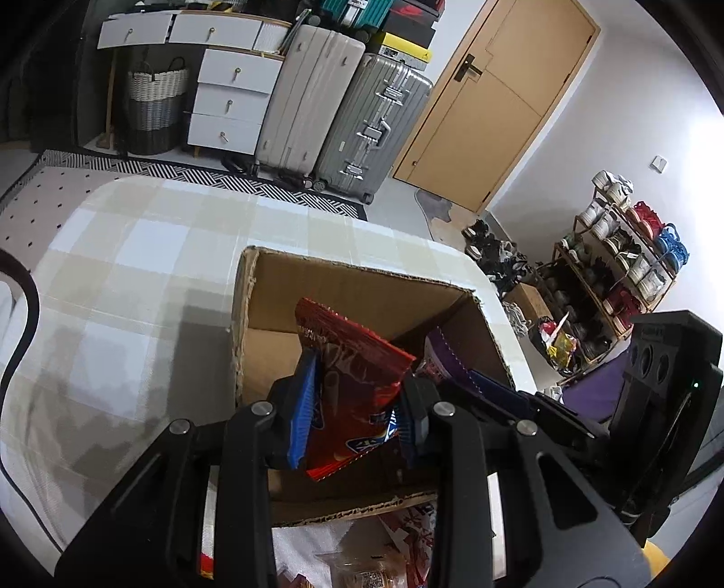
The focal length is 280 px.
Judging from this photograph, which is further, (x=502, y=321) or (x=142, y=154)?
(x=142, y=154)

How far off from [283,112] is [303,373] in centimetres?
153.2

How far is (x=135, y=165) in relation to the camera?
113.3cm

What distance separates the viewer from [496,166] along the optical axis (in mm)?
2375

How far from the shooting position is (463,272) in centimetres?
44.5

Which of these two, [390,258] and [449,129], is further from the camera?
[449,129]

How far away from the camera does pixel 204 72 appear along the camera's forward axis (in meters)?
0.949

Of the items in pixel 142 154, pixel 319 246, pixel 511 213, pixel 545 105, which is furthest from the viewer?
pixel 511 213

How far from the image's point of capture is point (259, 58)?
975 mm

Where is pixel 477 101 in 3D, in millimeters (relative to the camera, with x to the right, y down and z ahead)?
(1051, -1567, 1813)

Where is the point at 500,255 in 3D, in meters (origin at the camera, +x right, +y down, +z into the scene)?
(1.175, -0.251, 2.014)

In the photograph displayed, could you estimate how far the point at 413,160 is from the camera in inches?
87.70

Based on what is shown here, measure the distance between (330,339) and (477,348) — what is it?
6.42 inches

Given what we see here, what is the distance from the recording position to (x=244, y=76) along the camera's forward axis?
3.398 ft

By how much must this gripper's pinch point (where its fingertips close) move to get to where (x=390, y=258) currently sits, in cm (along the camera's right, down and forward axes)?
(5.2, -7.4, 25.5)

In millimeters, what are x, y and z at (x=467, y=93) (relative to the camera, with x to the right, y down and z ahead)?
(940, -1591, 1756)

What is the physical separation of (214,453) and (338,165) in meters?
1.643

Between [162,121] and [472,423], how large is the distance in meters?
1.816

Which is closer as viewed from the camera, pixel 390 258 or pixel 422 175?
pixel 390 258

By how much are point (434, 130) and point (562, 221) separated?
4.688ft

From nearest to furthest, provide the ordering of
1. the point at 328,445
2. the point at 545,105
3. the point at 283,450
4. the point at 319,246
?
the point at 283,450 < the point at 328,445 < the point at 319,246 < the point at 545,105

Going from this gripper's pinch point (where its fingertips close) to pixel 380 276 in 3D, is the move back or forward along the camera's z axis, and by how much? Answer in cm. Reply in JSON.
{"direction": "forward", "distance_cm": 7.8}

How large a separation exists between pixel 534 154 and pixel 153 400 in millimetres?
3363

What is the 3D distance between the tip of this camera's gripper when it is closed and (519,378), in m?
0.333

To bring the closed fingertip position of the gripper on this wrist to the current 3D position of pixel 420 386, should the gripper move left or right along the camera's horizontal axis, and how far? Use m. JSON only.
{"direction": "right", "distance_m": 0.024}

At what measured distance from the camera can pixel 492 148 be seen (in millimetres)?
2205

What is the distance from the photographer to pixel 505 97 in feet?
5.803
